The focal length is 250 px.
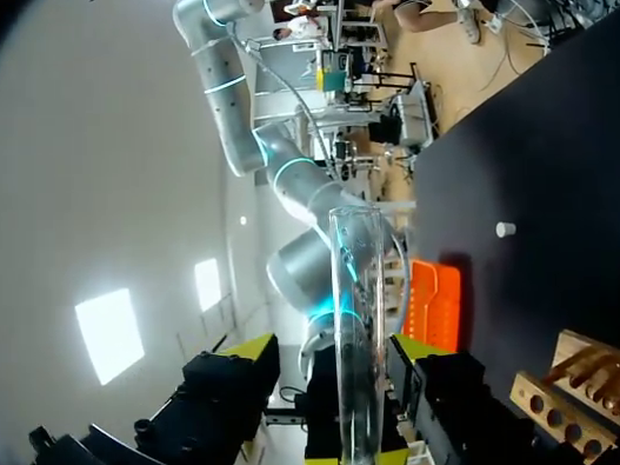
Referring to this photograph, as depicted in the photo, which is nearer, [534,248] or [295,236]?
[534,248]

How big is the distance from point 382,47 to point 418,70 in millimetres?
1379

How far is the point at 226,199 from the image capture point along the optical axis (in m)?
3.82

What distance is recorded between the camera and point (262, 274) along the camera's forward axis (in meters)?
5.36

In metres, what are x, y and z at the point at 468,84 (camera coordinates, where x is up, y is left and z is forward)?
(1.054, -1.065, 1.246)

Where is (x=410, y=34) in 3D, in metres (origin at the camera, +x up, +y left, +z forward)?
(2.200, -1.025, 1.937)

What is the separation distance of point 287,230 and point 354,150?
238.5cm

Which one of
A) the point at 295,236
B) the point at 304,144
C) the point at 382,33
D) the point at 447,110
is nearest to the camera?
the point at 447,110

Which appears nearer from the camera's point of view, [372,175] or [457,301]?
[457,301]

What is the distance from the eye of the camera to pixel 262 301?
5287 mm

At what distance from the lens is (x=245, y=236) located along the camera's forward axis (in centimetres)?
457.0

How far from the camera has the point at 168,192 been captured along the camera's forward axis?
2.37 meters

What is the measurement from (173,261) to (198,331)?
0.91m

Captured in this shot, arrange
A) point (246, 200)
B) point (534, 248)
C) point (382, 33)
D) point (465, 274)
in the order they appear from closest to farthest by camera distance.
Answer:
point (534, 248) < point (465, 274) < point (382, 33) < point (246, 200)

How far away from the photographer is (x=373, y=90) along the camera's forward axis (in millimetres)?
3809

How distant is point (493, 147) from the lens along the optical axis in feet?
1.00

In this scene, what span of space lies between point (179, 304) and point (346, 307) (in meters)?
2.79

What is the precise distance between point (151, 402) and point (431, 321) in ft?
7.64

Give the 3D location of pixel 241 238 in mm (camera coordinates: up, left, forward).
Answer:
(-100, 1234, 4408)

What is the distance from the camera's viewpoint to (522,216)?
0.25 meters

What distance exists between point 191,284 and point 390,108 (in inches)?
113.09

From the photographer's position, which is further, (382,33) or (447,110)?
(382,33)

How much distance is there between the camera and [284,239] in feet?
17.60
